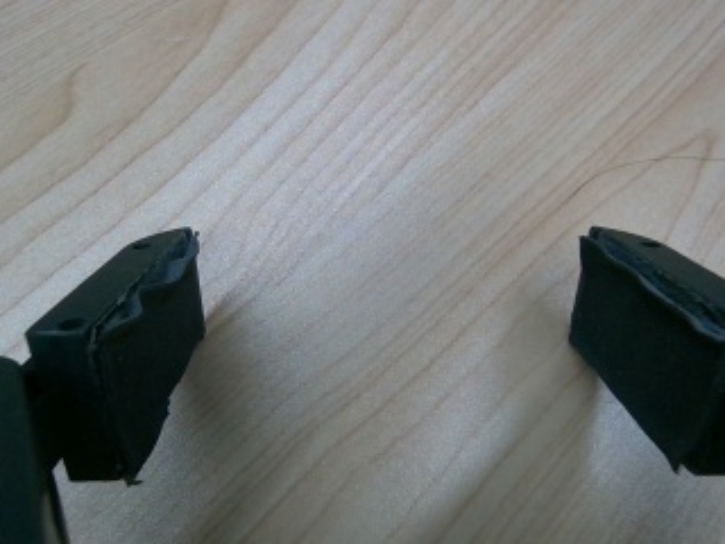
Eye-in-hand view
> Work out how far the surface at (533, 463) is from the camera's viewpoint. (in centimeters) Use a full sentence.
The distance from the camera to the surface at (533, 463) is 9.3cm.
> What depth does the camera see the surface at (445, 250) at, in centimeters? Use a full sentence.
Looking through the camera, the surface at (445, 250) is about 11.1cm away.
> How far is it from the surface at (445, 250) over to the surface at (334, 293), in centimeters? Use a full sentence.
Going straight from the surface at (445, 250) to the surface at (334, 293) covers 2.7cm.
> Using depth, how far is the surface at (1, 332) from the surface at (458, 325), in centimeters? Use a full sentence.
The 3D distance between the surface at (1, 332) and the surface at (458, 325) comes to 9.7cm.
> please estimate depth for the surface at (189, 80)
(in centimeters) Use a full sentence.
Seen from the camera, the surface at (189, 80) lies at a depth of 13.0cm.
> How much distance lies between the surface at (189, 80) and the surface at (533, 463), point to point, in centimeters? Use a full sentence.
The surface at (189, 80) and the surface at (533, 463) sit about 12.3cm from each other.
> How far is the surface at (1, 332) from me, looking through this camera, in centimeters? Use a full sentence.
The camera is separated from the surface at (1, 332) by 10.2cm.
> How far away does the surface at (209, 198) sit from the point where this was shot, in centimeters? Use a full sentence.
The camera sees the surface at (209, 198) at a depth of 11.6cm.
